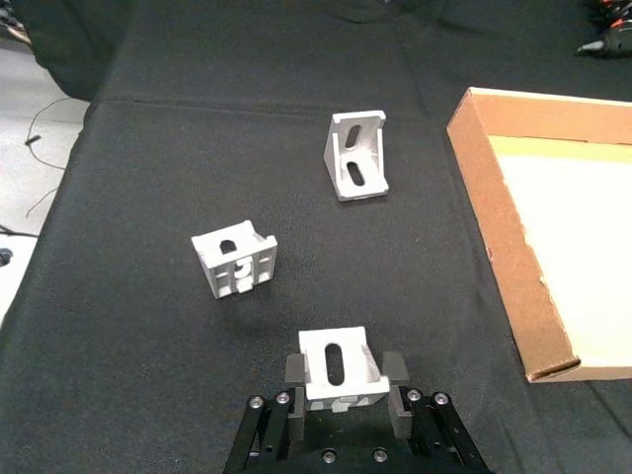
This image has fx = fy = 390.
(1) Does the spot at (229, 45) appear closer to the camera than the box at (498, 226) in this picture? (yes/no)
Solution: No.
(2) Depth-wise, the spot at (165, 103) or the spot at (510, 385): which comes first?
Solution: spot at (510, 385)
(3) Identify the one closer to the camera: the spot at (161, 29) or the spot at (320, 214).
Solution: spot at (320, 214)
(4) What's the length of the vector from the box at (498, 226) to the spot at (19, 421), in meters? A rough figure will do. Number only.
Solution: 0.27
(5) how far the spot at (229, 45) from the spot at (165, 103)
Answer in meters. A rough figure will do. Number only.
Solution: 0.09
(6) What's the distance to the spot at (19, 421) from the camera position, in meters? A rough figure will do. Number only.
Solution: 0.17
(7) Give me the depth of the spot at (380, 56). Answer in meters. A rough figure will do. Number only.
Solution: 0.35
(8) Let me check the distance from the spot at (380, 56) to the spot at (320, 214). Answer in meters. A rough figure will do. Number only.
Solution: 0.19
